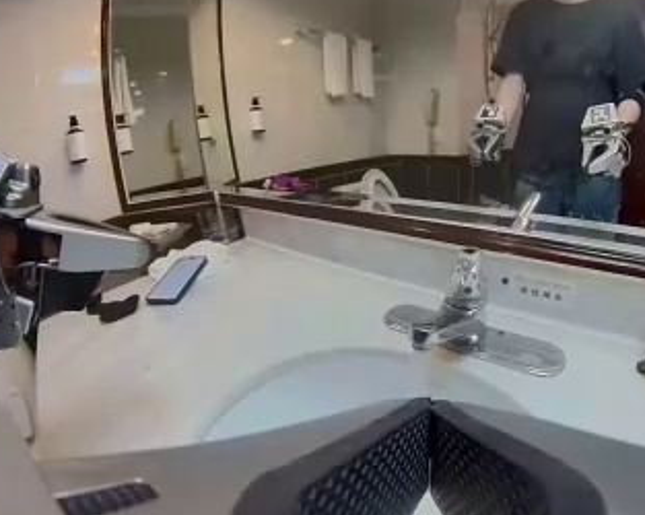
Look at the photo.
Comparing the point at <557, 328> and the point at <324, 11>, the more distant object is the point at <324, 11>.
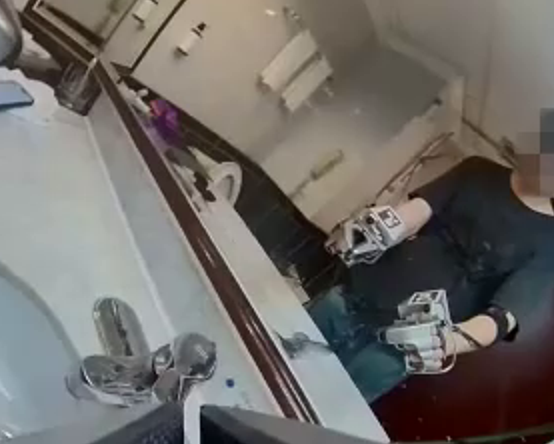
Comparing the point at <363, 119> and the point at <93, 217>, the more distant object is the point at <363, 119>.
